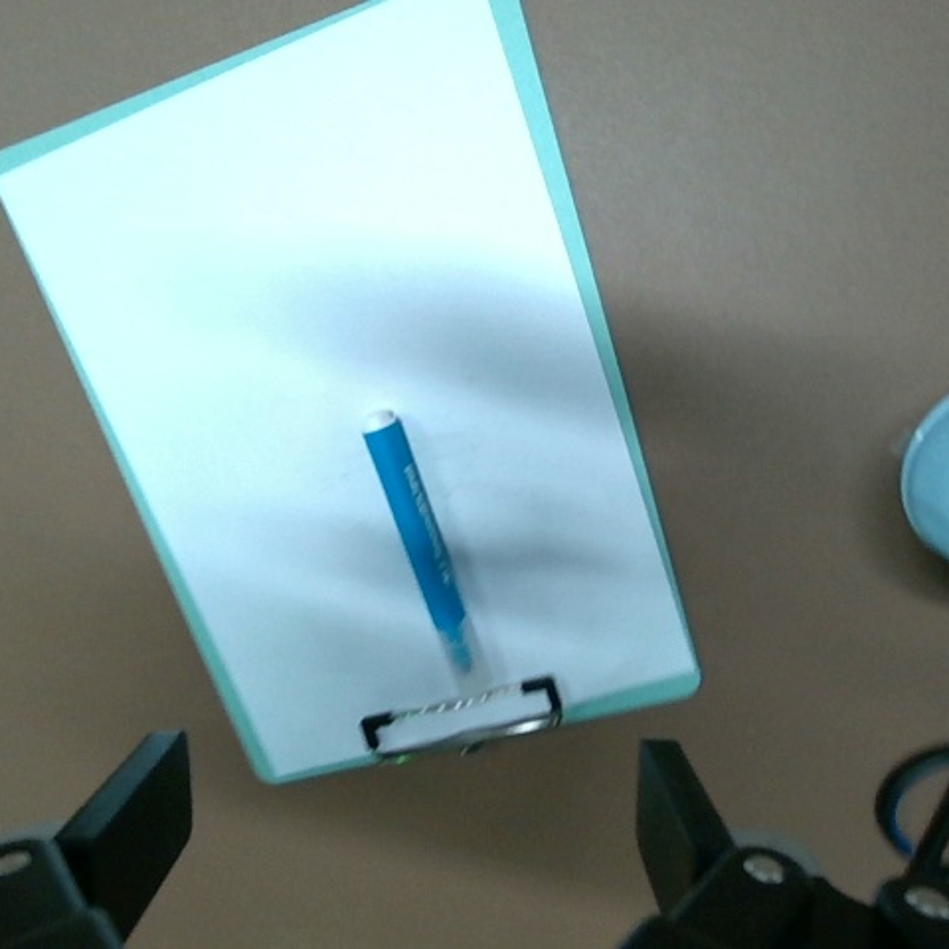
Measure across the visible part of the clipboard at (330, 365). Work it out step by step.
Actual span ≈ 30.6 cm
Edges: (245, 52), (435, 746)
Span in the image = sqrt((435 - 245)^2 + (746 - 52)^2) = 720 px
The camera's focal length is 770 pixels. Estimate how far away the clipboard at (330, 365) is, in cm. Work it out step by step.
Distance = focal length * actual span / span in the image = 770 * 30.6 / 720 = 32.7 cm
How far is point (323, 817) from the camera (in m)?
0.389
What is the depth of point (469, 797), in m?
0.377
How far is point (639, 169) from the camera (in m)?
0.288
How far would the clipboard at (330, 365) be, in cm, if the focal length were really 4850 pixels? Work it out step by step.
Distance = focal length * actual span / span in the image = 4850 * 30.6 / 720 = 206.1 cm
